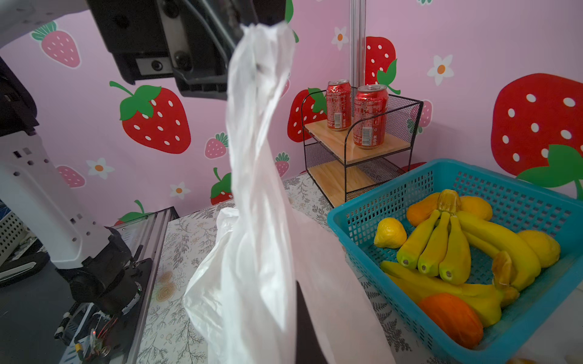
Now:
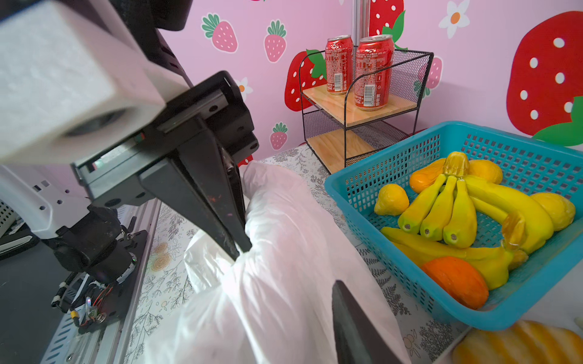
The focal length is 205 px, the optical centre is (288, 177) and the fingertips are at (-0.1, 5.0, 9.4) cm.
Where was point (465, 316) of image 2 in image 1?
[462, 355]
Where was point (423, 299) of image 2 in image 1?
[422, 335]
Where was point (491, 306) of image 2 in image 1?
[485, 345]
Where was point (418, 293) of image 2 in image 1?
[418, 329]
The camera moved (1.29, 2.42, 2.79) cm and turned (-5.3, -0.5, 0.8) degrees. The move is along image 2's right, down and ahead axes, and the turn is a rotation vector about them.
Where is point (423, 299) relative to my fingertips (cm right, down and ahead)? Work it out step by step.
Match in image 1: (422, 335)
Lens distortion: small
With the camera's turn undone = (422, 335) rotated by (5.3, 0.5, -0.8) degrees = (418, 306)
Shift in y = 306 - 299 = 7 px, too small to triangulate
Depth ≈ 26.1 cm
Right of the camera ≈ 17.3 cm
Down from the camera ≈ 14.6 cm
Offset = (right, down, depth) - fingertips = (17.3, 14.6, 26.1) - (-0.1, 5.0, 9.4) = (17.4, 9.6, 16.7) cm
Would closing now pinch that exact spot? no
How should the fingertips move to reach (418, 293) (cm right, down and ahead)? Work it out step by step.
Match in image 1: (418, 329)
Lens distortion: small
With the camera's turn undone = (418, 329) rotated by (5.3, 0.5, -0.8) degrees = (414, 300)
Shift in y = 300 - 293 = 7 px, too small to triangulate
Depth ≈ 26.4 cm
Right of the camera ≈ 16.9 cm
Down from the camera ≈ 14.1 cm
Offset = (right, down, depth) - fingertips = (16.9, 14.1, 26.4) - (-0.1, 5.0, 9.4) = (17.0, 9.1, 17.0) cm
Would closing now pinch that exact spot? no
